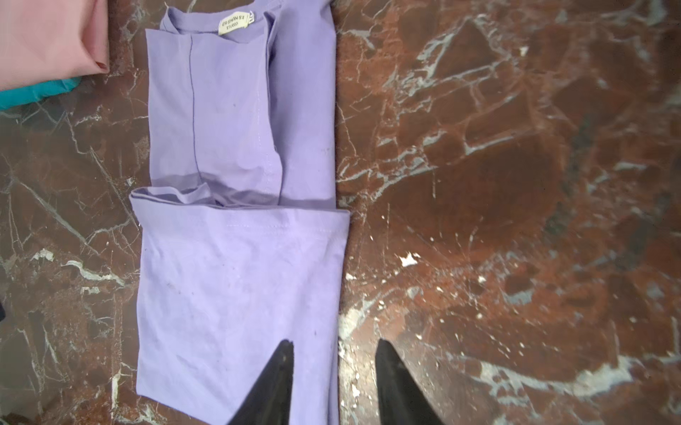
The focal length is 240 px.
how far pixel (x=86, y=404) from pixel (x=169, y=263)
(in cm) Leave out the unit. 23.0
the depth at the folded pink t-shirt near (x=48, y=36) (cm)? Leave out the unit. 28.4
Can you tell me whether pixel (x=298, y=145) or pixel (x=527, y=210) is closer to the camera? pixel (x=527, y=210)
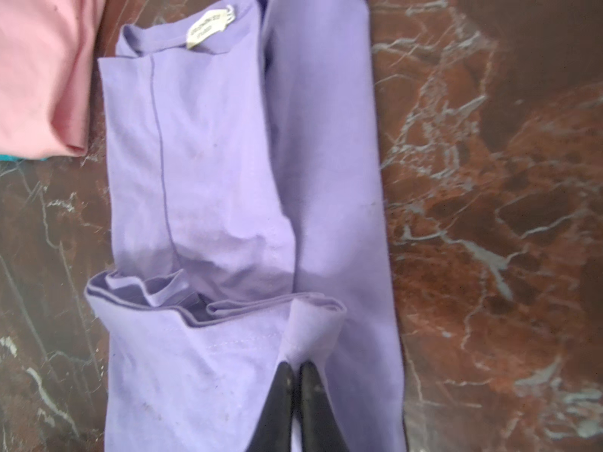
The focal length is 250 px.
how far the white neck label near (x=210, y=29) from pixel (x=175, y=149)
(in cm) Leave out the unit. 8.2
the depth at pixel (x=495, y=186) (cm)? Leave out the unit. 11.9
Can you tell me whether pixel (x=524, y=118) or pixel (x=175, y=149) is closer to the camera? pixel (x=524, y=118)
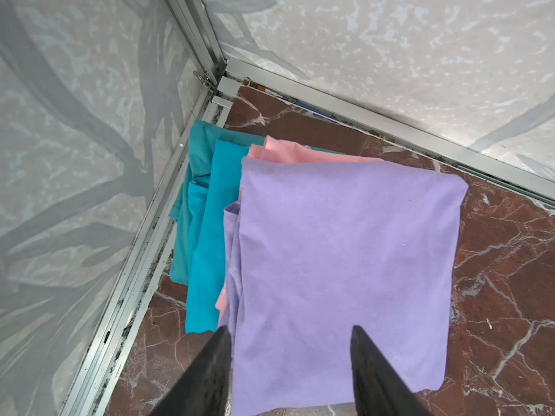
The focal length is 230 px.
how far the teal tees near (x=207, y=231) from the table near (x=535, y=288)
(in cm) Leave out the unit. 39.5
the depth at the lavender tee near (x=344, y=259) (cm)? Leave out the unit. 21.9
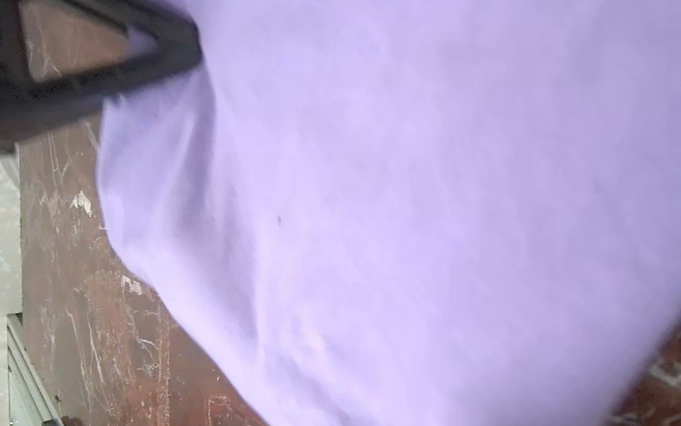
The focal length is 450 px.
how far pixel (x=392, y=30) from pixel (x=96, y=363)
(in cm) Leave out the unit. 38.0
the depth at the lavender hem near (x=462, y=222) (cm)? Leave out the unit. 11.7
